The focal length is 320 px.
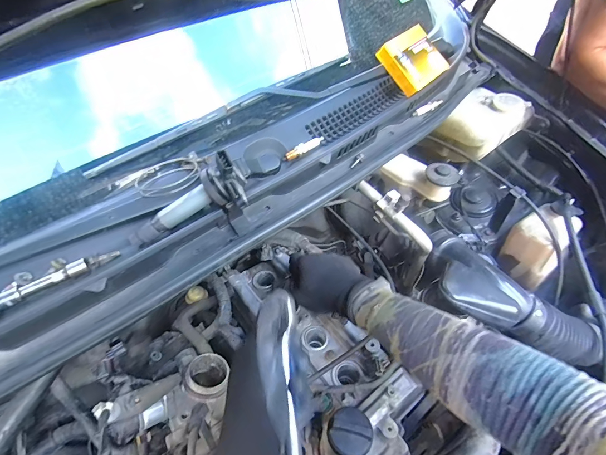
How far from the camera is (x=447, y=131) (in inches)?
26.05

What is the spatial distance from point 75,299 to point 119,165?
0.535ft

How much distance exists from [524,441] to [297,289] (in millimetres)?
294

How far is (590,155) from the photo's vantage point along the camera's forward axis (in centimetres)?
60.1

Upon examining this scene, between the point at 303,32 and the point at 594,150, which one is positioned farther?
the point at 303,32

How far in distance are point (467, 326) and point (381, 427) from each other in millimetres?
206

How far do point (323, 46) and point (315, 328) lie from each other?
157.9 cm

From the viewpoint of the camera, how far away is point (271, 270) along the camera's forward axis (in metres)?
0.658

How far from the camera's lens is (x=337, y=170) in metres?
0.460

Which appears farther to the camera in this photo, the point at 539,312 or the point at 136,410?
the point at 539,312

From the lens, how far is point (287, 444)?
30.7cm

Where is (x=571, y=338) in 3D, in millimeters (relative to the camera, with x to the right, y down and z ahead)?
(378, 156, 448)

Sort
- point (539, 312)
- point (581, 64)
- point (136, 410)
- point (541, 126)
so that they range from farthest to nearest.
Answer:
point (541, 126), point (581, 64), point (539, 312), point (136, 410)

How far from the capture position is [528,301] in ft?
1.497

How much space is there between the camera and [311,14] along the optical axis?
5.243 feet

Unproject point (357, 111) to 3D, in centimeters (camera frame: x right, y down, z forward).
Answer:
(9.1, -19.3, 53.8)

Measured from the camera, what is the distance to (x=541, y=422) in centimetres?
25.8

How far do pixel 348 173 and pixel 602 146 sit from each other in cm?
52.3

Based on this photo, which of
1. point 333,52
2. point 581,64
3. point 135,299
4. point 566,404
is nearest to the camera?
point 566,404

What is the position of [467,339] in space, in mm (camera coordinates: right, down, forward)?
(163, 111, 318)

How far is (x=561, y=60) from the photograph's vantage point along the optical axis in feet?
1.965

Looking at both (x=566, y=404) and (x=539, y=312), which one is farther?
(x=539, y=312)

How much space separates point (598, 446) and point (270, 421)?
23.3 cm
